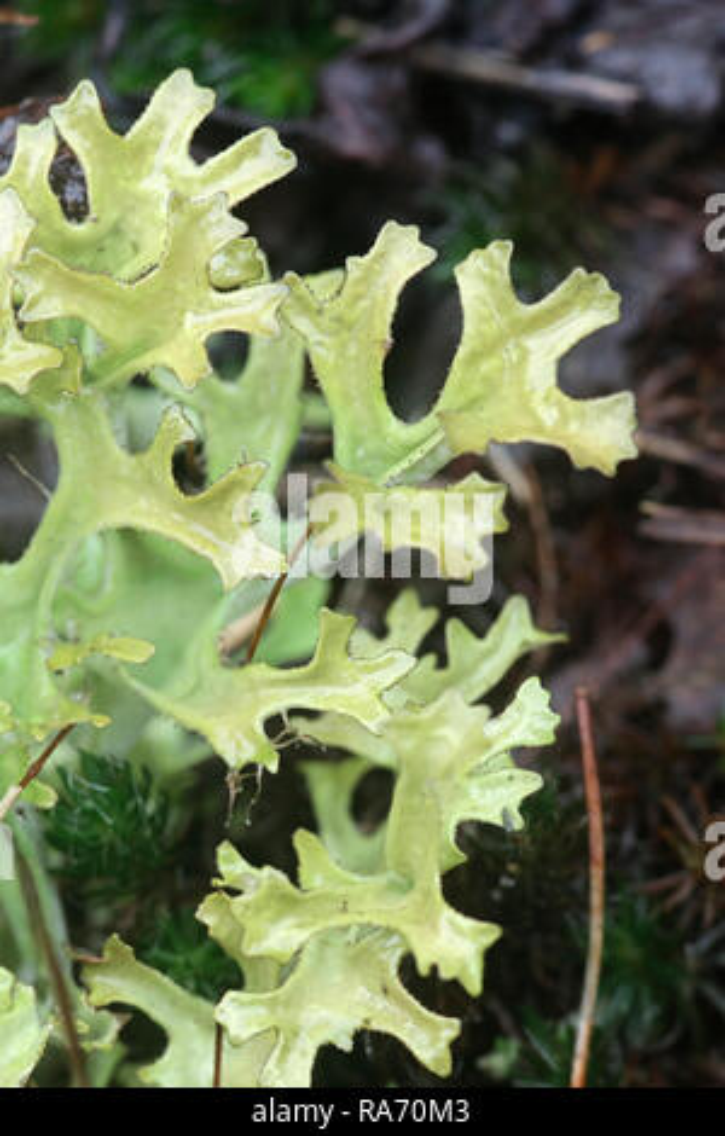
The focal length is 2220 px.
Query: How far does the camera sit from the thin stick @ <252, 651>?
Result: 21.5 centimetres
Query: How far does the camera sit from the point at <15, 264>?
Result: 20.3 centimetres
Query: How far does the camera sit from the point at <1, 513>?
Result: 26.3 centimetres
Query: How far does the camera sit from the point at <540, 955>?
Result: 24.1 centimetres
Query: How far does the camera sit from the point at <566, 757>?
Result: 25.0 centimetres
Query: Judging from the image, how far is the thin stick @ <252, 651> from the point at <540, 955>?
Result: 5.2 centimetres
